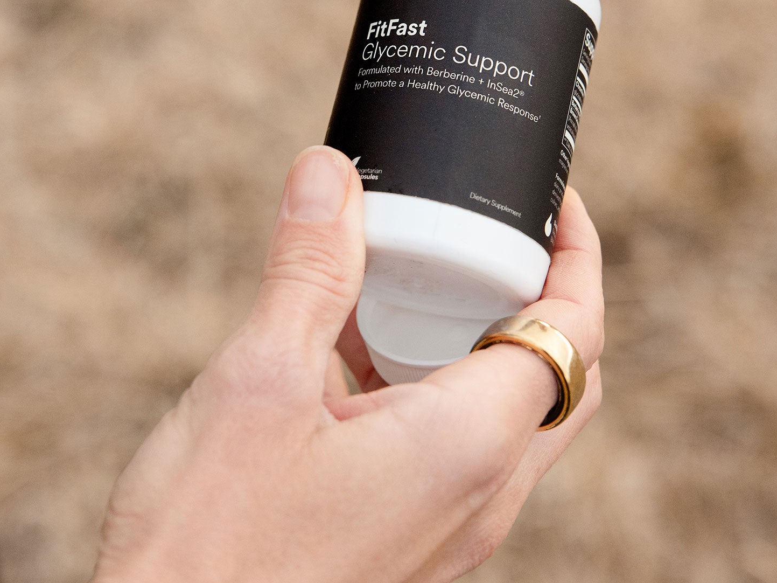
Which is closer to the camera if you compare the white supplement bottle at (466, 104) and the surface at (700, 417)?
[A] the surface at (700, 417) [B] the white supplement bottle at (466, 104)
[B] the white supplement bottle at (466, 104)
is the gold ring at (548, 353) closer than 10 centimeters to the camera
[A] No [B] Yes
[A] No
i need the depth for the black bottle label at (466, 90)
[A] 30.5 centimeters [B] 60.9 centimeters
[A] 30.5 centimeters
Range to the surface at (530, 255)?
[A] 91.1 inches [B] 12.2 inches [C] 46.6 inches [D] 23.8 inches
[B] 12.2 inches
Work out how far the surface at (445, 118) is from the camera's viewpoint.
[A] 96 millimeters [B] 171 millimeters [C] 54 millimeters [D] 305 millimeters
[D] 305 millimeters
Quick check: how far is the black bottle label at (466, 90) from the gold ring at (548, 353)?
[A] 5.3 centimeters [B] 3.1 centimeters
[A] 5.3 centimeters
